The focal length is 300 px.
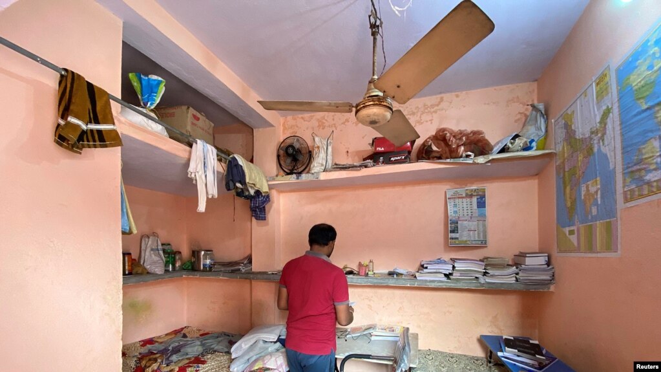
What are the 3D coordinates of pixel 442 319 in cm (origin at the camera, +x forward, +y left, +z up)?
(280, -106, -126)

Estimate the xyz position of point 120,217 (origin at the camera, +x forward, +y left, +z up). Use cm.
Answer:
(160, 113, -17)

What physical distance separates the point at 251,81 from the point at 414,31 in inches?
56.7

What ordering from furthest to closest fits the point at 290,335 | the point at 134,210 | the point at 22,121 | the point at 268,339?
the point at 134,210 → the point at 268,339 → the point at 290,335 → the point at 22,121

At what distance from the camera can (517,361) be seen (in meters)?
2.07

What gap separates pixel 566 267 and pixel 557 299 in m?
0.31

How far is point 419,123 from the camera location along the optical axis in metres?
3.03

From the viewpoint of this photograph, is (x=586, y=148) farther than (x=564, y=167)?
No

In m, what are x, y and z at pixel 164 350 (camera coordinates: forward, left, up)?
(2.90, 1.63, -1.61)

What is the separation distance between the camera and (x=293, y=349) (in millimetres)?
2021

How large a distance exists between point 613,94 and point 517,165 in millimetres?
1016

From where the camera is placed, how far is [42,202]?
50.3 inches

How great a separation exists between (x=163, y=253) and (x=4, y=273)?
92.6 inches

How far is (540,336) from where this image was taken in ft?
8.22

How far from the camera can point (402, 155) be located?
2.75 meters

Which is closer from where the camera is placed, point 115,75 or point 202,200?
point 115,75

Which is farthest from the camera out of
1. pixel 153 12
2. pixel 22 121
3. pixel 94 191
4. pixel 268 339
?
pixel 268 339

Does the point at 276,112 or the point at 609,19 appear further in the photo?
the point at 276,112

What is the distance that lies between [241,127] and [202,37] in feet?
5.54

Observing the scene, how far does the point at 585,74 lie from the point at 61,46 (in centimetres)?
283

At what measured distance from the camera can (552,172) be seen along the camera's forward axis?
2273mm

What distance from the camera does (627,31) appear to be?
4.53 ft

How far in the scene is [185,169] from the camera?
253cm
